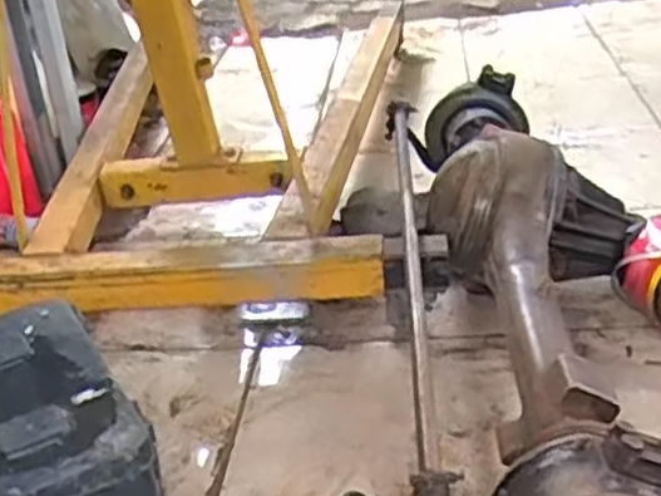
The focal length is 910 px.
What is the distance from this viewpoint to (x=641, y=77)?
2317mm

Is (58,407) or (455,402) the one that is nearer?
(58,407)

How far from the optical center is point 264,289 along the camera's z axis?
4.580 feet

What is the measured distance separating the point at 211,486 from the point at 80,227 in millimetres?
559

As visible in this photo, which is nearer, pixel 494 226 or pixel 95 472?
pixel 95 472

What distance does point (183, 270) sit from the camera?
1370 mm

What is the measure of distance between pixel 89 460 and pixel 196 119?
846mm

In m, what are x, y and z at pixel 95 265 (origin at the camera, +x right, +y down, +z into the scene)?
(-0.353, 0.026, 1.362)

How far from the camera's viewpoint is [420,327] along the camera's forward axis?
3.642ft

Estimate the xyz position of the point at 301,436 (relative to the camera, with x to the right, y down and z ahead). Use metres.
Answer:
(-0.040, 0.259, 1.250)

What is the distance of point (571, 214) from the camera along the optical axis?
4.608ft

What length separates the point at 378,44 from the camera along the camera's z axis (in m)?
2.29

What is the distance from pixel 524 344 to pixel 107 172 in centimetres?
91.3

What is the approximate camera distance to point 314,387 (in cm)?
134.7

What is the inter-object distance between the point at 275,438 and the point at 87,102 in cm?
122.9

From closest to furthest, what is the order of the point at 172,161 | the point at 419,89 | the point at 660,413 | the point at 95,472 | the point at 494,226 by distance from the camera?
the point at 95,472
the point at 660,413
the point at 494,226
the point at 172,161
the point at 419,89

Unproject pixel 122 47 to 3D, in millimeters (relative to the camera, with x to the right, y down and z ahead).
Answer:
(-612, -590, 2663)

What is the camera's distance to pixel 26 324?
3.727 ft

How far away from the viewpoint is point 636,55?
2.45 m

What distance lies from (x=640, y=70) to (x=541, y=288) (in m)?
1.34

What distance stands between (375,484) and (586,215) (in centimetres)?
54.9

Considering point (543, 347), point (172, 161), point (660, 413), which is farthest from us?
point (172, 161)

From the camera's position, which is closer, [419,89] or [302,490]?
[302,490]
